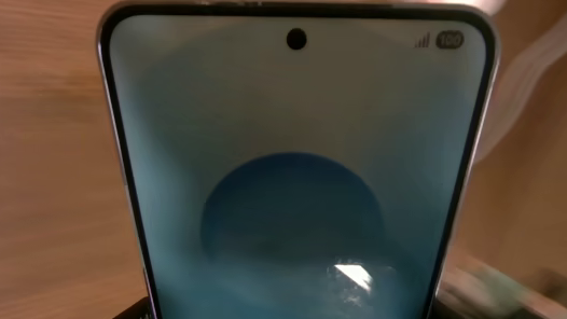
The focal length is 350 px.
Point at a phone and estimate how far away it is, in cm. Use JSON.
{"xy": [298, 108], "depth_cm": 7.0}
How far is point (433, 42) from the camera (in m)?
0.06
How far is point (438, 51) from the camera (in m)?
0.06
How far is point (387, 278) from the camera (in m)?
0.09
